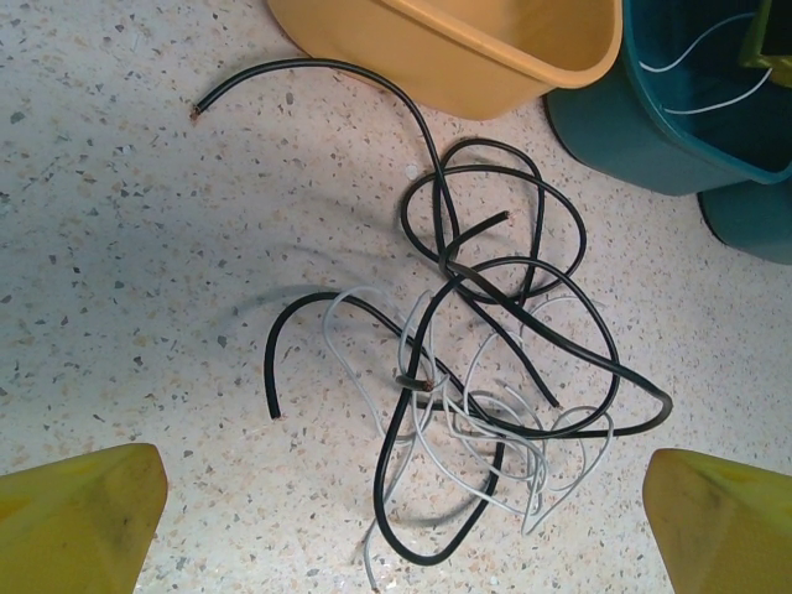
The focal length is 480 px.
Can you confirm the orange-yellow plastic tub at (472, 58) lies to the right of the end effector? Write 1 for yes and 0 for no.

1

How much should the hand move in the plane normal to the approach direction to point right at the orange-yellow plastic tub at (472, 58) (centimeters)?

2.5 right, then 7.0 up

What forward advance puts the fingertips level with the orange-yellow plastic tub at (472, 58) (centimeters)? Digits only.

13.7

